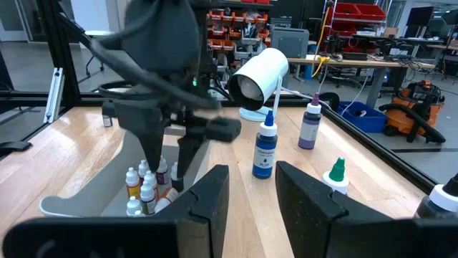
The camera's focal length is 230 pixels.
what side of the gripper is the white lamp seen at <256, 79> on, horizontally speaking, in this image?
Right
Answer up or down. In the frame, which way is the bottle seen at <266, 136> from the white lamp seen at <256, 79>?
Down
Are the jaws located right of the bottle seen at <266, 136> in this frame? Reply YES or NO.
NO
